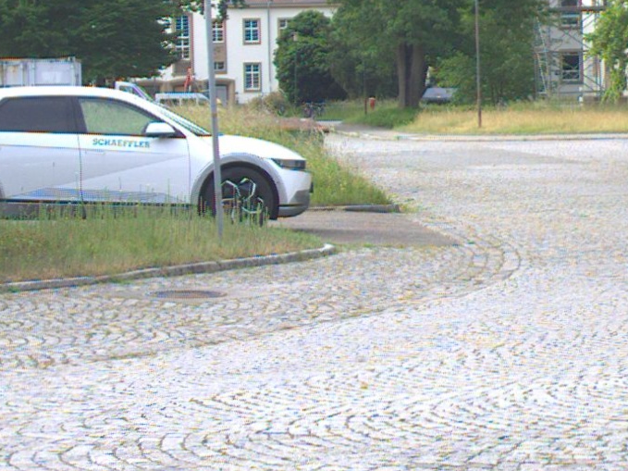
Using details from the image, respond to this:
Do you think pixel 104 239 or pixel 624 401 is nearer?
pixel 624 401

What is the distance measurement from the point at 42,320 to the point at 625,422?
32.3 feet

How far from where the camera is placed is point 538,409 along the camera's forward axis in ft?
49.0

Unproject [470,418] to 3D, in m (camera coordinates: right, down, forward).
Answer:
(0.72, 0.84, 14.61)

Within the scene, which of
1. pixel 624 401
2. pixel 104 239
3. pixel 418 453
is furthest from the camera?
pixel 104 239

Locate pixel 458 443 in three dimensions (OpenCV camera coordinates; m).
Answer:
(0.63, 0.90, 13.79)

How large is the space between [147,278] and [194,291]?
81cm

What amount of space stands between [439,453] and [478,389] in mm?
2394

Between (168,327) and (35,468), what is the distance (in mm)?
9571

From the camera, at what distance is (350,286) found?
2637 cm

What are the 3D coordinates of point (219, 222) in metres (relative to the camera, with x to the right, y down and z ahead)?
(-0.87, -0.12, 29.18)

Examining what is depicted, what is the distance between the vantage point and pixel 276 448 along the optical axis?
13.6 m

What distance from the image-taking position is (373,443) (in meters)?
13.7

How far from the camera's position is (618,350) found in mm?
18313

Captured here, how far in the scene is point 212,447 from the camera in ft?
44.7

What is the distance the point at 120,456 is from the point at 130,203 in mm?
20489

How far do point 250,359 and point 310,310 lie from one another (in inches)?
199

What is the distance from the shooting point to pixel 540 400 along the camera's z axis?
15.4 meters

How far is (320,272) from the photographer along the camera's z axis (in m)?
28.0

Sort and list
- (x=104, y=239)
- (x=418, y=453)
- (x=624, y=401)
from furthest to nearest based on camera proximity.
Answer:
(x=104, y=239)
(x=624, y=401)
(x=418, y=453)

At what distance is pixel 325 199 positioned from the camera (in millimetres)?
34175

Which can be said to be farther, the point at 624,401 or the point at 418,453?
the point at 624,401
